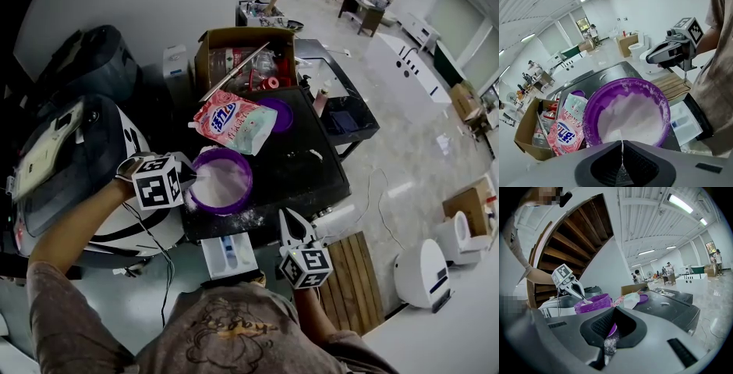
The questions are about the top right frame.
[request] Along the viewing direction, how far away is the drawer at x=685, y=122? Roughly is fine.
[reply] 25 centimeters
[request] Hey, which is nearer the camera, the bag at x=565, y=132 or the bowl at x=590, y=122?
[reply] the bowl
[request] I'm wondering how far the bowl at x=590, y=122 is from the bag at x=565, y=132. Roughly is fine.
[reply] 21 centimeters
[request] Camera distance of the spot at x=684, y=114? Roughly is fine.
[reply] 27 centimeters
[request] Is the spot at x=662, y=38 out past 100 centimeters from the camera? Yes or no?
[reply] yes
